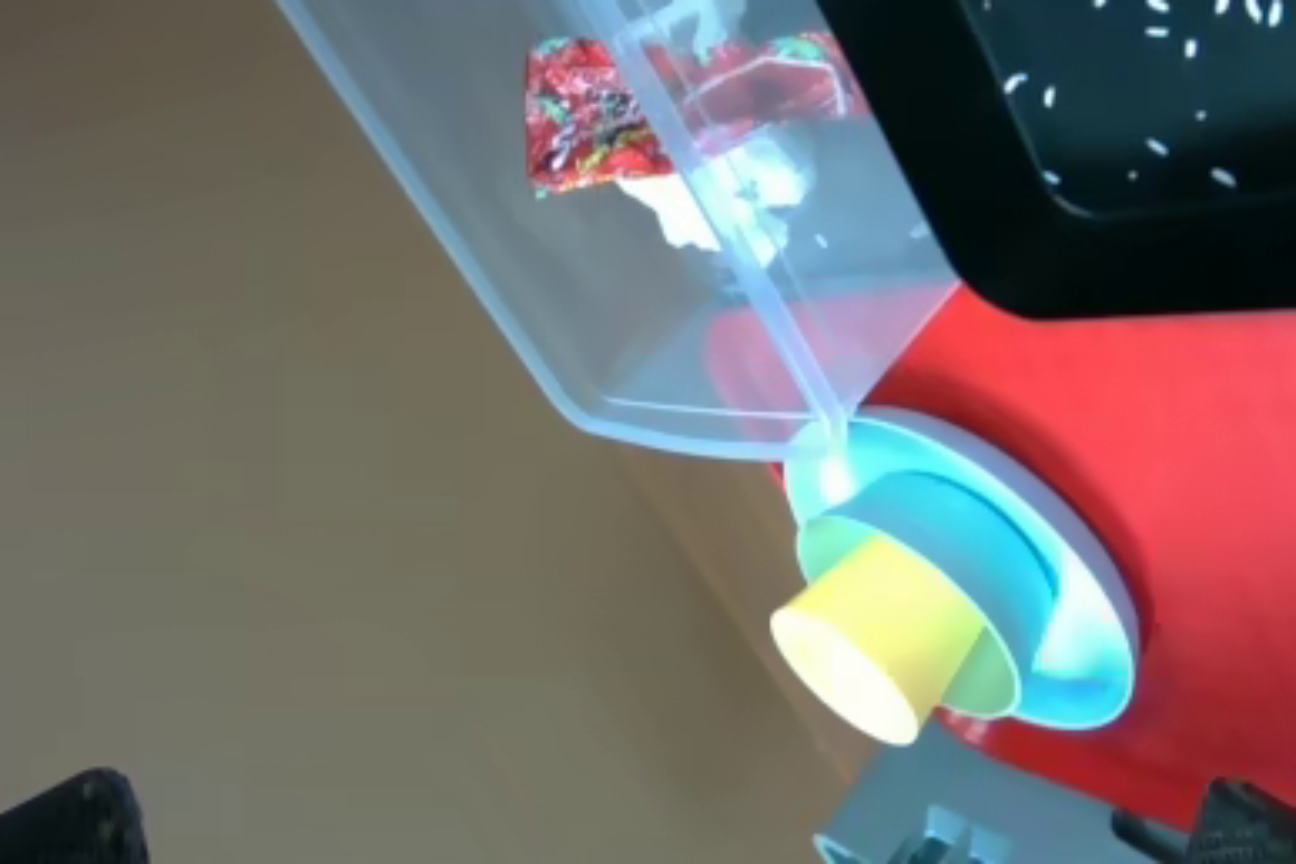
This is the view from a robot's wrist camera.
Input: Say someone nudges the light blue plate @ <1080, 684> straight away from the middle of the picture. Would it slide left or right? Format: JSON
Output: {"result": "right"}
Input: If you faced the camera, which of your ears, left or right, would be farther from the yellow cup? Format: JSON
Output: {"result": "right"}
